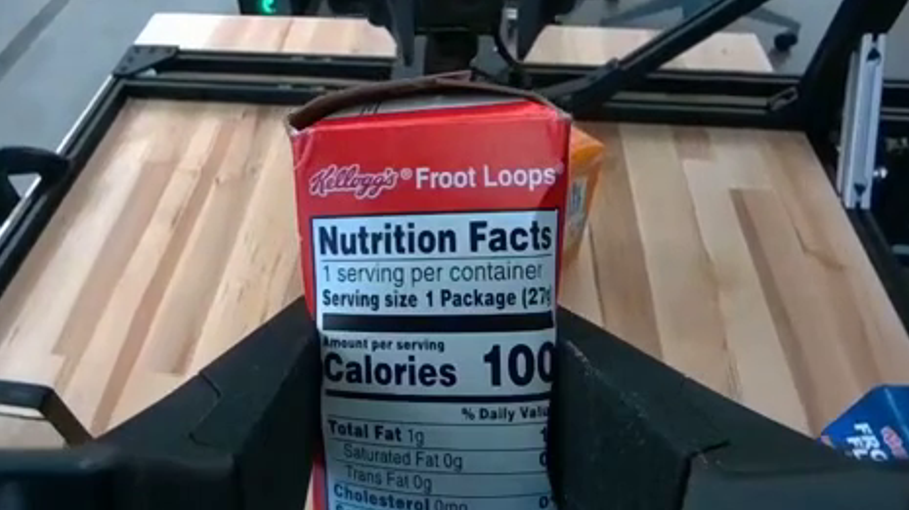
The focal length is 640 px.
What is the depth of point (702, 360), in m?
0.47
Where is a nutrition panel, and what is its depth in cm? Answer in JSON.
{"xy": [436, 387], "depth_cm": 8.9}
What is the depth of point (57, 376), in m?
0.48
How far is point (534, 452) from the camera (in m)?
0.09
